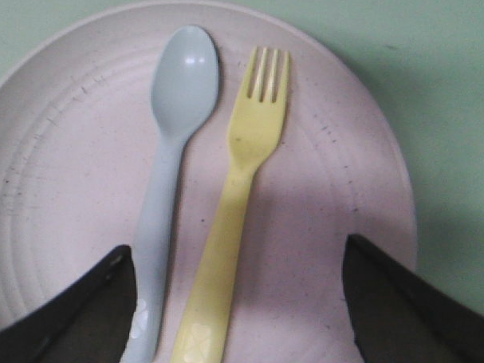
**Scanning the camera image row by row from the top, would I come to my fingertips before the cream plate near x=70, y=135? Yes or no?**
No.

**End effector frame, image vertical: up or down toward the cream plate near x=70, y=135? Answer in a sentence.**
Nudge it up.

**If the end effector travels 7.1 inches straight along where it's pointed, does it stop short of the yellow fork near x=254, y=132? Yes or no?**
no

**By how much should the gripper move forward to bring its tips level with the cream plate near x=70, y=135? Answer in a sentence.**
That'd be 4 inches.

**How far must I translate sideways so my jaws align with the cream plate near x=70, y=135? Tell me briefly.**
3 inches left, approximately.

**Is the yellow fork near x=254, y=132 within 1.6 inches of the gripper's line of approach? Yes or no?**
yes

